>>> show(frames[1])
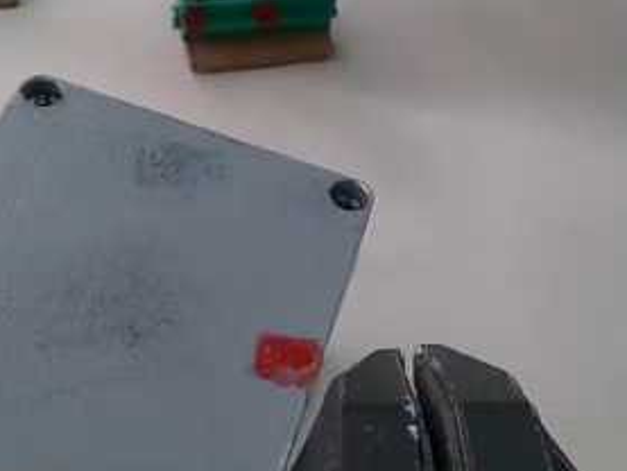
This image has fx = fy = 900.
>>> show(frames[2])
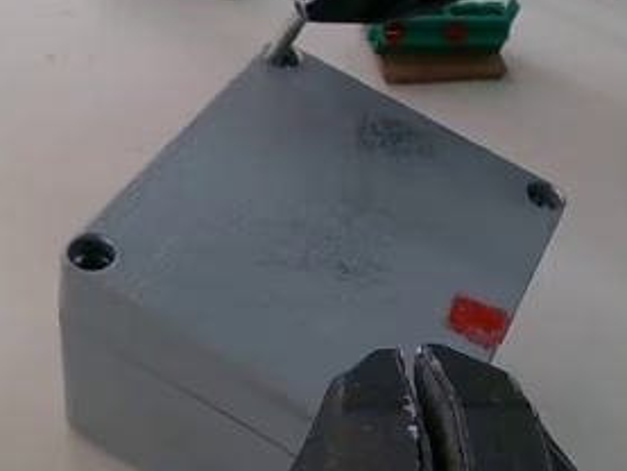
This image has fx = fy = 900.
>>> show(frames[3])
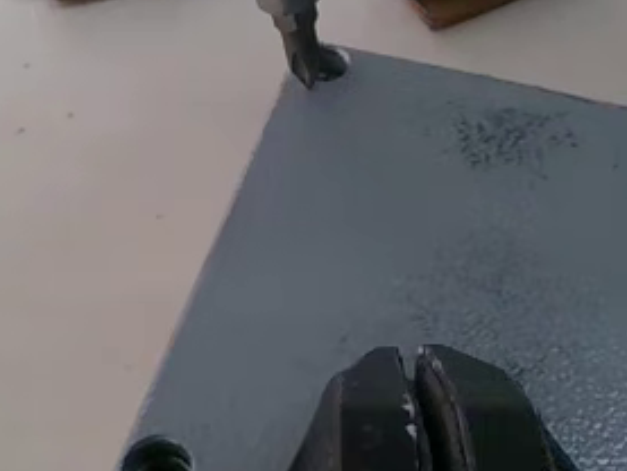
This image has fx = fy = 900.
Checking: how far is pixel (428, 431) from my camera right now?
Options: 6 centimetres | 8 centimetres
8 centimetres
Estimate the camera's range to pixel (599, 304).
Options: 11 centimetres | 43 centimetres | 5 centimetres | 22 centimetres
11 centimetres
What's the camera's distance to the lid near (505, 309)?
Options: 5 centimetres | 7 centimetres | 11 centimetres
11 centimetres
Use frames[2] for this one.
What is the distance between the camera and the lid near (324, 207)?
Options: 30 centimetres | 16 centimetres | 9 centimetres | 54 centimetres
16 centimetres
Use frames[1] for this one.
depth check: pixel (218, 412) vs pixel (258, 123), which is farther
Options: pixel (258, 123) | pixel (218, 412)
pixel (258, 123)
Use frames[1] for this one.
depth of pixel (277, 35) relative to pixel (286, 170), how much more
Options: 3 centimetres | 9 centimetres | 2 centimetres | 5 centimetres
9 centimetres
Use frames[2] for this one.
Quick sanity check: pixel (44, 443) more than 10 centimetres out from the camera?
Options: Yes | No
Yes
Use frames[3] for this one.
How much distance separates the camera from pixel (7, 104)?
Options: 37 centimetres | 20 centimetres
20 centimetres
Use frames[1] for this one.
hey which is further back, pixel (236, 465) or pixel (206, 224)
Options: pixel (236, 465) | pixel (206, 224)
pixel (206, 224)
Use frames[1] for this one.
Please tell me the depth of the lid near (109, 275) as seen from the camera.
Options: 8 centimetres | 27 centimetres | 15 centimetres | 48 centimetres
15 centimetres
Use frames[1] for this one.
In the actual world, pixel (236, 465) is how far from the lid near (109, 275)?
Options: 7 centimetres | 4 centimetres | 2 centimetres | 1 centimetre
4 centimetres
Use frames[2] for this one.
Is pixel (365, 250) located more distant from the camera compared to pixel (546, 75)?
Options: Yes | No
No
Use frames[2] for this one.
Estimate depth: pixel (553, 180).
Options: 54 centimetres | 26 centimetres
26 centimetres
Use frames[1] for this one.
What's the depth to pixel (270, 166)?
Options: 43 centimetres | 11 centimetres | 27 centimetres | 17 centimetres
17 centimetres
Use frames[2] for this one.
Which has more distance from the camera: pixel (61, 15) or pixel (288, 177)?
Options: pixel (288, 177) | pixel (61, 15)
pixel (61, 15)
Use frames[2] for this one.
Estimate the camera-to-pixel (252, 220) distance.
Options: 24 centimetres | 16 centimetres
16 centimetres
